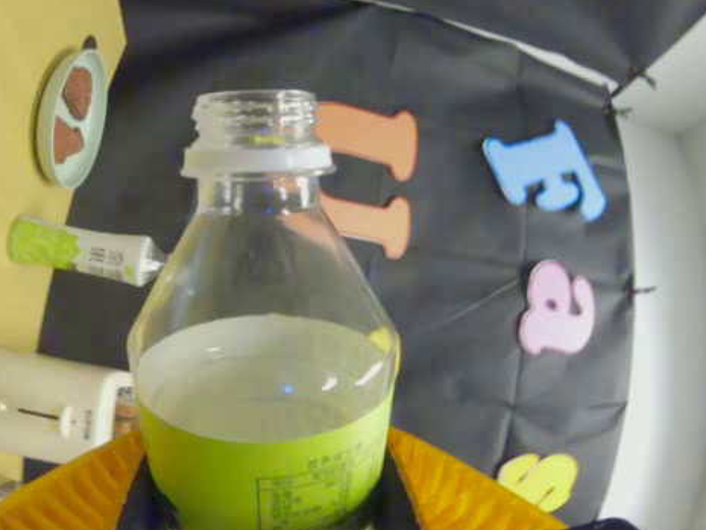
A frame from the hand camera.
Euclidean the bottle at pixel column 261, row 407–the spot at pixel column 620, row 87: 170.1 centimetres
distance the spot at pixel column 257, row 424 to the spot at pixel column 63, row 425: 45.1 centimetres
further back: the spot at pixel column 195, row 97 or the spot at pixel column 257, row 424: The spot at pixel column 195, row 97
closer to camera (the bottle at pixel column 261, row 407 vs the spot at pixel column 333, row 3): The bottle at pixel column 261, row 407
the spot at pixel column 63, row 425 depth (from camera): 41.4 centimetres
